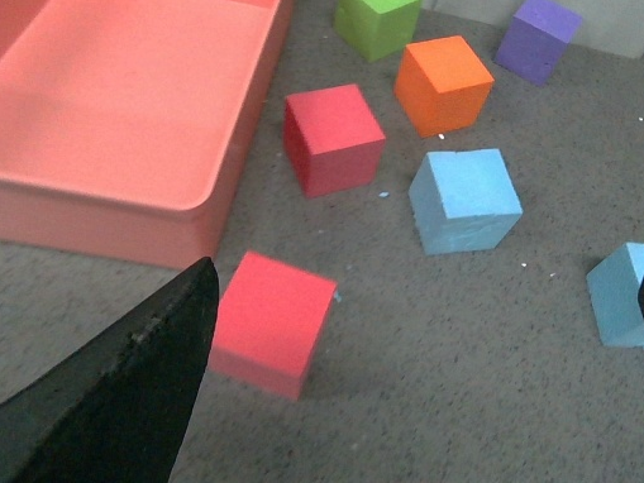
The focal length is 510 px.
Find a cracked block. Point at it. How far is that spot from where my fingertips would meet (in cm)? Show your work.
Where the fingertips would meet: pixel (430, 278), depth ≈ 10.2 cm
Cracked block: pixel (464, 201), depth ≈ 36.4 cm
Forward = object depth − fingertip depth = 36.4 − 10.2 = 26.2 cm
Right of the fingertips ≈ 5.2 cm
Down from the fingertips ≈ -0.8 cm
Straight-line distance = √(forward² + right² + down²) = √(26.2² + 5.2² + (-0.8)²) = 26.7 cm
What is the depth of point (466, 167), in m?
0.384
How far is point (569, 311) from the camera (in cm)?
39.8
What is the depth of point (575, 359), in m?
0.375
